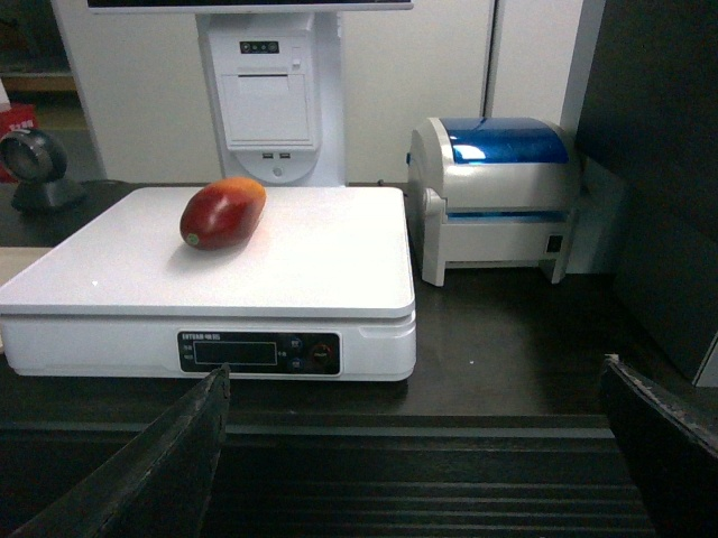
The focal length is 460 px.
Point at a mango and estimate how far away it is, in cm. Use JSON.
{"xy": [223, 213], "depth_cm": 40.6}
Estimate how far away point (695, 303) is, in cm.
39.0
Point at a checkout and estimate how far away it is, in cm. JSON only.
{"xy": [449, 481], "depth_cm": 40.4}
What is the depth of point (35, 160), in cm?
72.5
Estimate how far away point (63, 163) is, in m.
0.76
